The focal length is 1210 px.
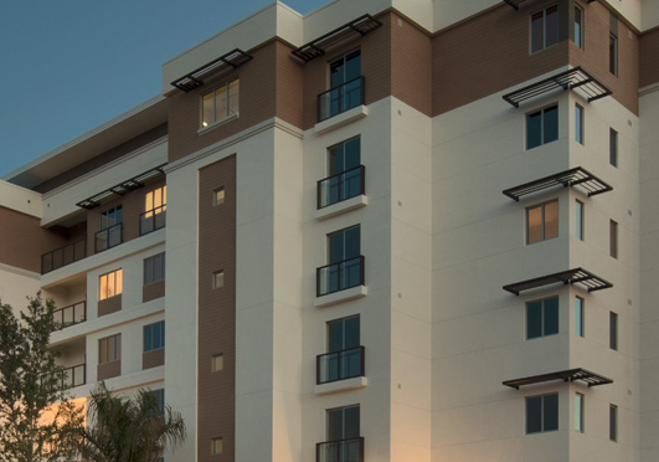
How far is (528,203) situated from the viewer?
1620 inches

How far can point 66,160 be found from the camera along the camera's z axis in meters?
58.3

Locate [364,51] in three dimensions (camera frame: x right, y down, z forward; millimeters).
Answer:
(1214, -6372, 44062)

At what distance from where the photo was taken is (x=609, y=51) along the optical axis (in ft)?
143

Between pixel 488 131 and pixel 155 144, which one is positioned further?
pixel 155 144

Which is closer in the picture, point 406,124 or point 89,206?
point 406,124

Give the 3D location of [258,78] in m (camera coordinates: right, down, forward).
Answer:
(-2.64, -5.60, 45.34)

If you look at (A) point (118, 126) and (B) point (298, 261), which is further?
(A) point (118, 126)

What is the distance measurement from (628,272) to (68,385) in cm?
2663

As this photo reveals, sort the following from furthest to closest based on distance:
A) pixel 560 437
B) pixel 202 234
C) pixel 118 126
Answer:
pixel 118 126
pixel 202 234
pixel 560 437

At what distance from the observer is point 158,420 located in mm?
44355

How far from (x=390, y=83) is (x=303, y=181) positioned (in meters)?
4.86

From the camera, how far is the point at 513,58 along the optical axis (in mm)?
42513

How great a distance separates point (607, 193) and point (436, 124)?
21.7 feet

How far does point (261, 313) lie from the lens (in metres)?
42.9

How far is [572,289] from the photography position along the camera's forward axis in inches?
1565

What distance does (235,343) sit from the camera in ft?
143

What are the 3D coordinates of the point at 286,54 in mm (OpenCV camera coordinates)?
(-1632, -6509, 45420)

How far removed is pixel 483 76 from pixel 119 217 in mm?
19035

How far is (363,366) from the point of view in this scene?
41258 millimetres

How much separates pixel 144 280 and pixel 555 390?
19.1 meters

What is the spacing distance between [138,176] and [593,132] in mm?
19846

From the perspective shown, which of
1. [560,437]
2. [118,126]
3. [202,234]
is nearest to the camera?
[560,437]
